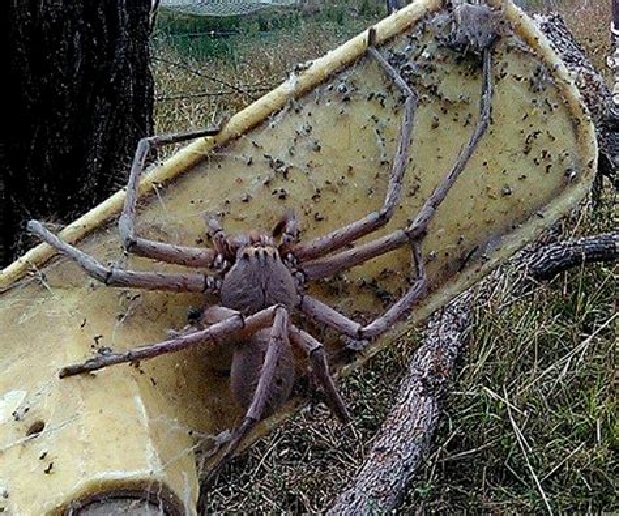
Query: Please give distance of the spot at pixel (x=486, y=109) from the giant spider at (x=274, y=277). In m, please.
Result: Approximately 0.084 m.
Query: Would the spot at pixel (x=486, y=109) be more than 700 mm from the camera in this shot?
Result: No.
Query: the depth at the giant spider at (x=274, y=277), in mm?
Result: I'd say 416 mm.
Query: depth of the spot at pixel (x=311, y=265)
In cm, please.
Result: I'd say 42.7 cm.
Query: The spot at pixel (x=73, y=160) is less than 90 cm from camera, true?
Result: Yes.
